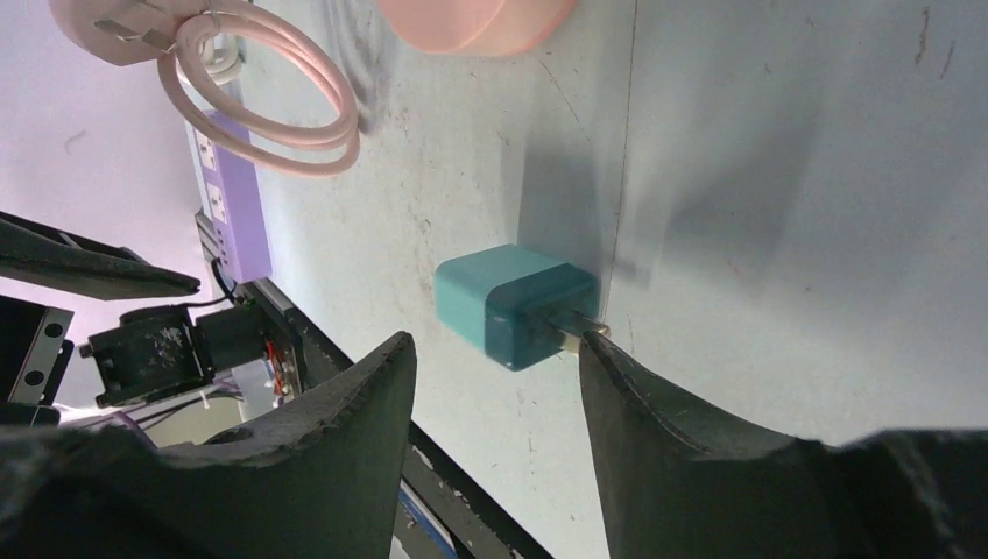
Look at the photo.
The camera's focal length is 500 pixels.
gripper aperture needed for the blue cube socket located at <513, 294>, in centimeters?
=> 4.9
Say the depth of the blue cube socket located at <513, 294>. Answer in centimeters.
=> 16.0
